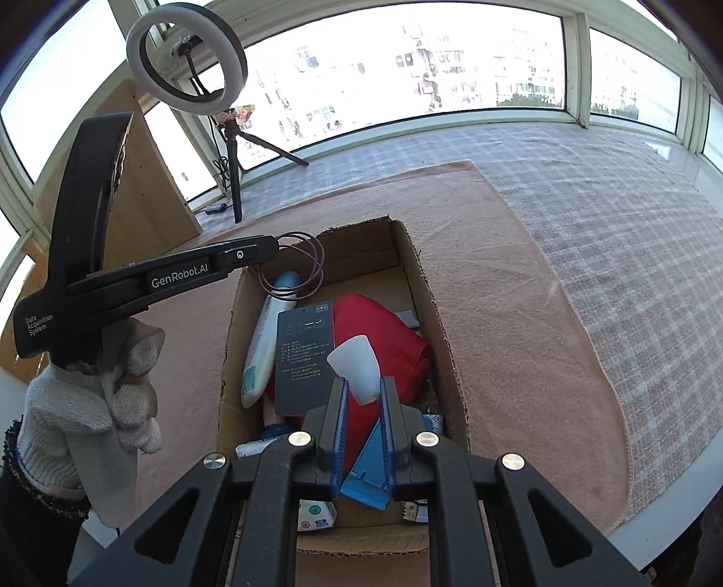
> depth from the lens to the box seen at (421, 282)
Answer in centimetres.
About 21.1 centimetres from the camera.
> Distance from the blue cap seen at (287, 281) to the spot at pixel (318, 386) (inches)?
It's about 5.0 inches.
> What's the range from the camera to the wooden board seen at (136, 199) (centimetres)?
The wooden board seen at (136, 199) sits about 41.4 centimetres away.
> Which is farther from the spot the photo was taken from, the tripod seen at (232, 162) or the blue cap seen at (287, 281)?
The tripod, I'd say.
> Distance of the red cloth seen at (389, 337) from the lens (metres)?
Somewhere near 0.211 metres.
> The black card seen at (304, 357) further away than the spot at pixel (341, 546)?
yes
